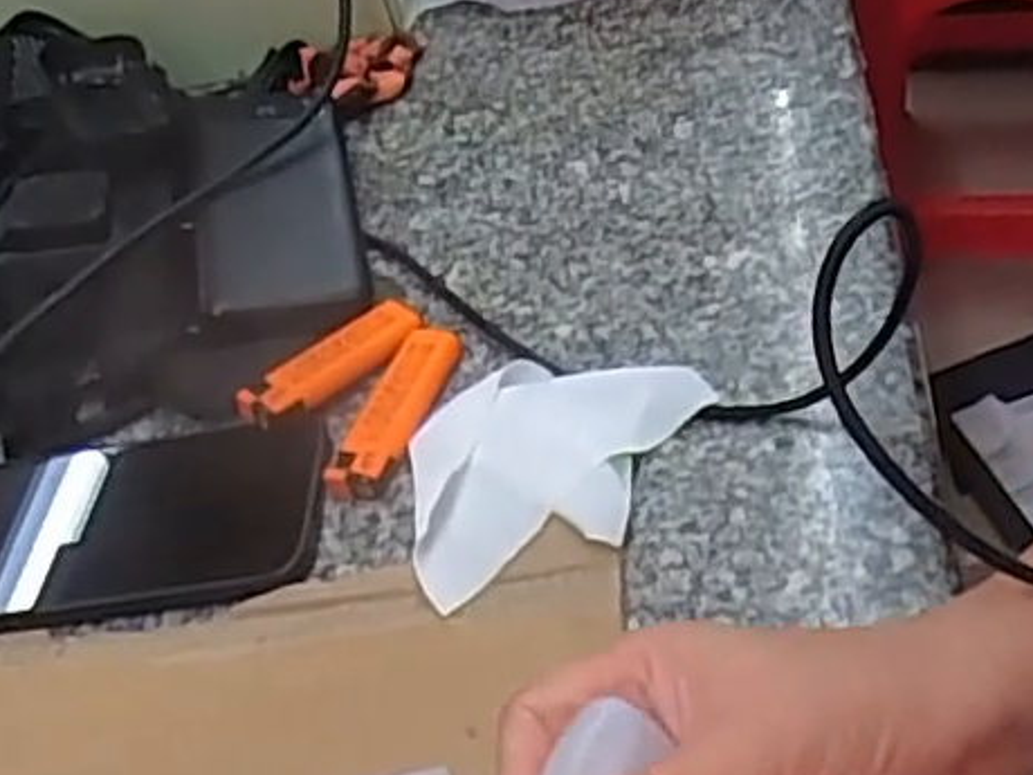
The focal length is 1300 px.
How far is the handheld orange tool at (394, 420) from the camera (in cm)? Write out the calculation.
Edges: (444, 328), (345, 492)
Actual size across the line of sight: about 7.7 cm
Apparent size = sqrt((444 - 345)^2 + (492 - 328)^2) = 192 px
Depth = focal length * actual size / apparent size = 1300 * 7.7 / 192 = 52.1 cm
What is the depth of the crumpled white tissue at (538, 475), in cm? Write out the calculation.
Edges: (413, 520), (717, 398)
Actual size across the line of sight: about 12.2 cm
Apparent size = sqrt((717 - 413)^2 + (520 - 398)^2) = 328 px
Depth = focal length * actual size / apparent size = 1300 * 12.2 / 328 = 48.4 cm
